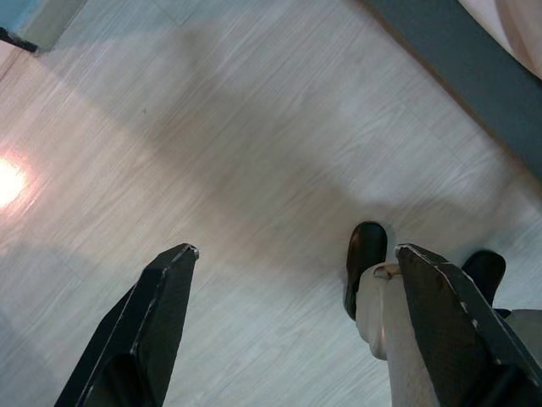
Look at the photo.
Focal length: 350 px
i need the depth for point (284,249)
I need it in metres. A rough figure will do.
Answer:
roughly 0.64 m
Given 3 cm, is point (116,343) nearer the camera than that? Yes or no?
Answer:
no
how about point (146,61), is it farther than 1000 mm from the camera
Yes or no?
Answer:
no
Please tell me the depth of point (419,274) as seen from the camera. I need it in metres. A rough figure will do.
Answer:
roughly 0.10 m
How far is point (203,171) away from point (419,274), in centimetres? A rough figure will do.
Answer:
roughly 58 cm
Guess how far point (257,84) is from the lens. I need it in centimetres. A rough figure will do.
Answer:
roughly 63 cm
